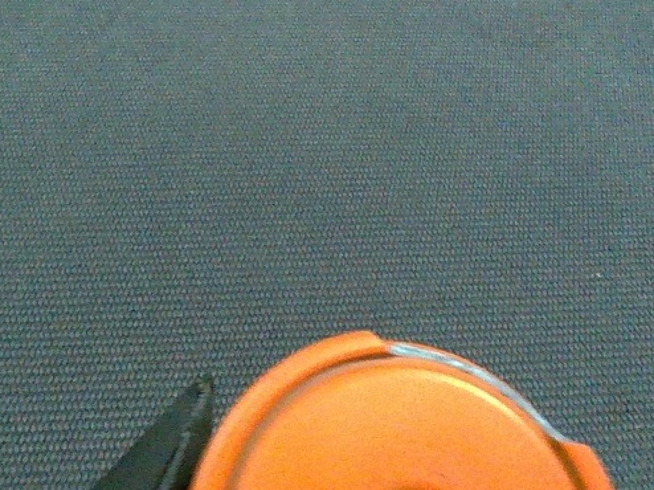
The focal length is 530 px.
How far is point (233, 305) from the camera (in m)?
0.15
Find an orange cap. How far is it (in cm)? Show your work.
Pixel: (376, 460)
Endpoints: (204, 456), (595, 456)
Size in the image = 595 − 204 = 391 px
True size ≈ 5.0 cm
Depth = focal length × true size / size in the image = 530 × 5.0 / 391 = 6.8 cm
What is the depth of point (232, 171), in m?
0.17
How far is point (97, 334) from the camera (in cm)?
14.5
